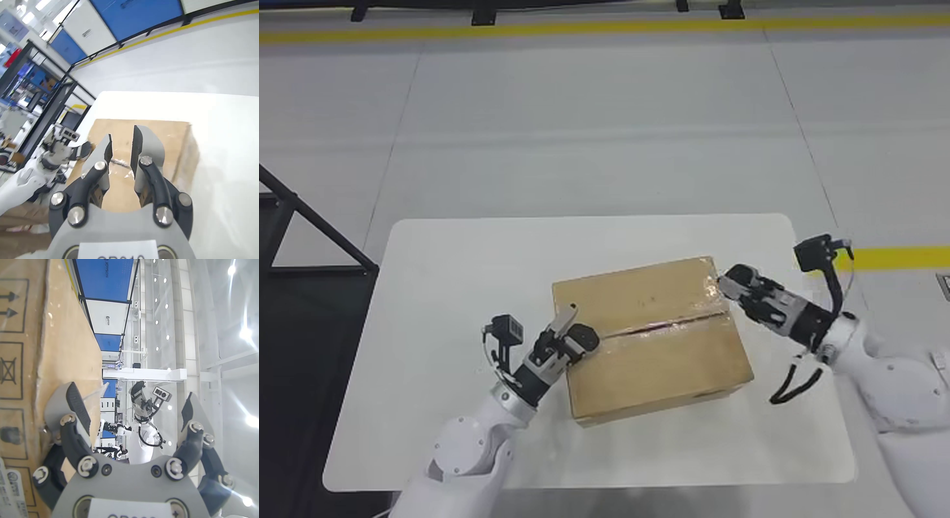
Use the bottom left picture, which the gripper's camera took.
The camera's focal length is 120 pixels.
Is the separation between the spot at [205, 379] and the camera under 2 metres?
nope
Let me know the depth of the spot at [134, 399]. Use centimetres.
approximately 37.6 centimetres
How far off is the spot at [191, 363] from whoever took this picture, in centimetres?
approximately 509.9 centimetres
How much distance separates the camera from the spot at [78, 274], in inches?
approximately 78.2 inches
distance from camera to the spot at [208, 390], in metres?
approximately 4.848 metres
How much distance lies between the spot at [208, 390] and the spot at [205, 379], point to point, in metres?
approximately 0.478 metres
